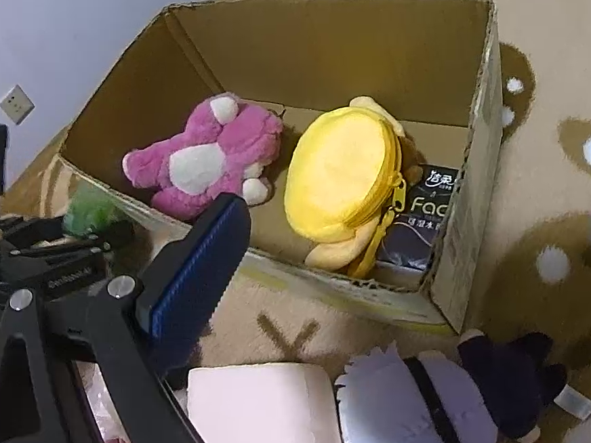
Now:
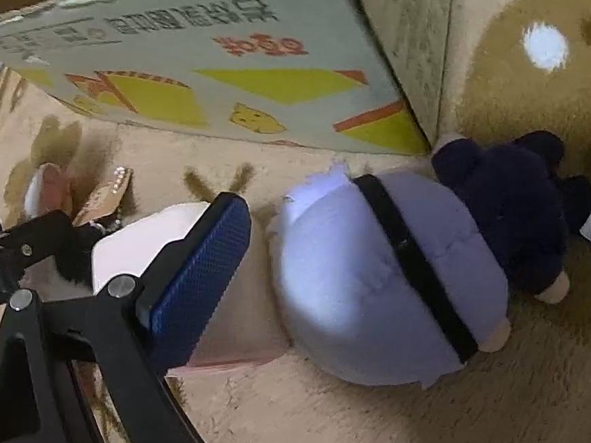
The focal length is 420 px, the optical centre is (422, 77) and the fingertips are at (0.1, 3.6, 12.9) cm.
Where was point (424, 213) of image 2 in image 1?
[450, 392]
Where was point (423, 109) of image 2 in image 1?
[456, 317]
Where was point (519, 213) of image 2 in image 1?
[510, 397]
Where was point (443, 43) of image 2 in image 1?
[476, 258]
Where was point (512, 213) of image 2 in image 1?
[507, 394]
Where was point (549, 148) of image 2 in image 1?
[540, 347]
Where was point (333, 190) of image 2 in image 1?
[390, 368]
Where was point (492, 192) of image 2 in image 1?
[495, 380]
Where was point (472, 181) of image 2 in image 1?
[483, 371]
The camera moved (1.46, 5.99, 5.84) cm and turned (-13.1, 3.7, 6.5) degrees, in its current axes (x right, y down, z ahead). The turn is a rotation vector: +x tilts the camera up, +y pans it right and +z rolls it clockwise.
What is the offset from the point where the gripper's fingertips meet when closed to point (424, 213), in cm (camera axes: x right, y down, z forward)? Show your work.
Match in image 1: (450, 392)
Lens distortion: too large to triangulate
Estimated depth ≈ 10.8 cm
Right of the camera = (x - centre x) × depth / focal length = (424 - 422) × 10.8 / 420 = 0.1 cm
Down from the camera = (y - centre y) × depth / focal length = (213 - 77) × 10.8 / 420 = 3.5 cm
Offset = (right, down, depth) - fingertips = (0.1, 3.5, 10.8) - (0.1, 3.6, 12.9) = (0.0, -0.1, -2.1) cm
Would closing now pinch that exact spot? yes
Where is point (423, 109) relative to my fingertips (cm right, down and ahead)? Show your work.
Match in image 1: (456, 317)
Lens distortion: too large to triangulate
Estimated depth ≈ 13.8 cm
Right of the camera = (x - centre x) × depth / focal length = (423 - 422) × 13.8 / 420 = 0.0 cm
Down from the camera = (y - centre y) × depth / focal length = (109 - 77) × 13.8 / 420 = 1.1 cm
Offset = (right, down, depth) - fingertips = (0.0, 1.1, 13.8) - (0.1, 3.6, 12.9) = (-0.1, -2.5, 0.9) cm
Would closing now pinch that exact spot? no
